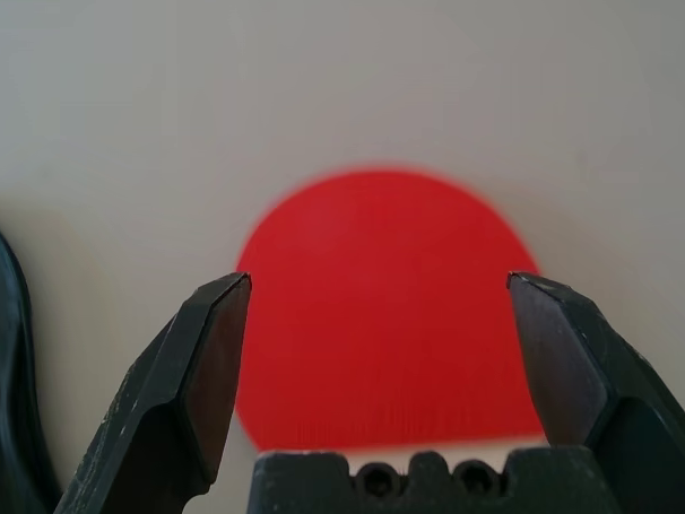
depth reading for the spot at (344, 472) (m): 0.061
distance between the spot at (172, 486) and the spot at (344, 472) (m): 0.039
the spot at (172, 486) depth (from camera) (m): 0.081
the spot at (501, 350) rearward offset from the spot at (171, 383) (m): 0.112
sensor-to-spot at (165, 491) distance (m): 0.079
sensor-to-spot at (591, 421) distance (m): 0.080
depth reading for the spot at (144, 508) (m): 0.072
